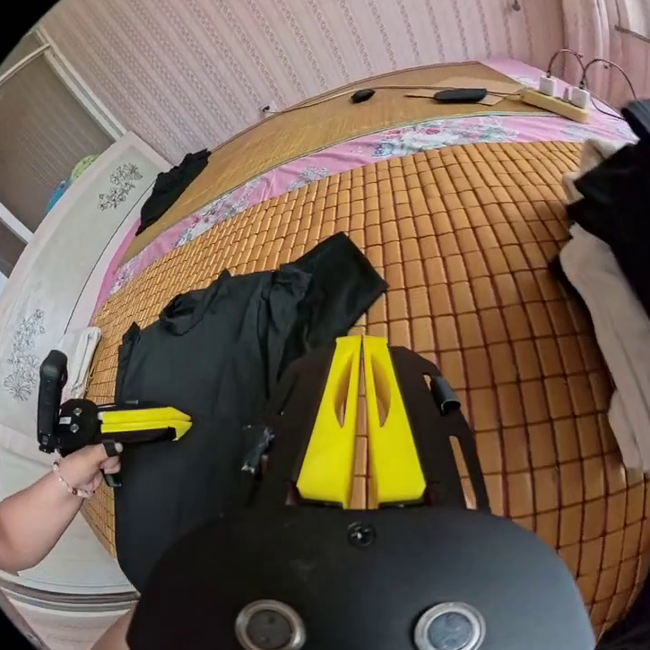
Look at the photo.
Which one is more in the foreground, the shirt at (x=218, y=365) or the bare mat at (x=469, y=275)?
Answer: The bare mat.
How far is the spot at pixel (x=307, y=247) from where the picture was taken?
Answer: 387 mm.
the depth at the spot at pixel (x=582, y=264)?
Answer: 141 mm.
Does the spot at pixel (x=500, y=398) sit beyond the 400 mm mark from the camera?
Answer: Nope.
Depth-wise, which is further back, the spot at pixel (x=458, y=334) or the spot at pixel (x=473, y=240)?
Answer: The spot at pixel (x=473, y=240).
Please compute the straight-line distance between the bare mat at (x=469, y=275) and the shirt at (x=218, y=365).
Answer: 357 mm.
